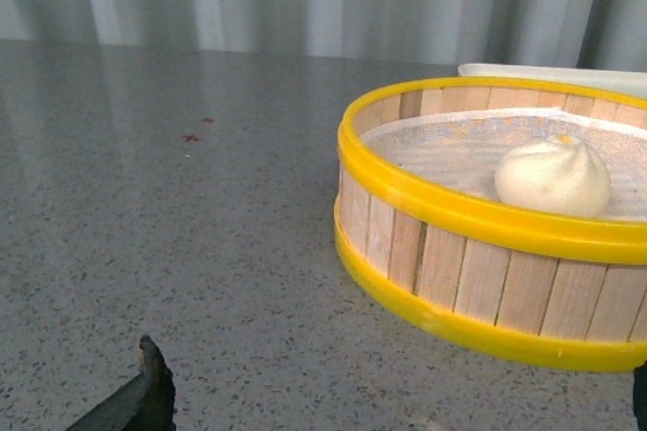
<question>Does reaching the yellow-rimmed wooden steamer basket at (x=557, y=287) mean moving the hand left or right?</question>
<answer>right</answer>
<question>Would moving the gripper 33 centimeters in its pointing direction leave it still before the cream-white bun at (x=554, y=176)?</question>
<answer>no</answer>
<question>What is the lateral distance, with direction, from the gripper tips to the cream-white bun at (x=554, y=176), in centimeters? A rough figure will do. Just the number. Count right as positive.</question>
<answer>+9</answer>
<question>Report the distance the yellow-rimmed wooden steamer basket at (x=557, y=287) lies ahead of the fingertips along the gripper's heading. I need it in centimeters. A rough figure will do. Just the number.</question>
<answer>10</answer>
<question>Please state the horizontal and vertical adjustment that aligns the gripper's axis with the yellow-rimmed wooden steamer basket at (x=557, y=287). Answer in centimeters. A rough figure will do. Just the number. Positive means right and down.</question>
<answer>(+7, +4)</answer>
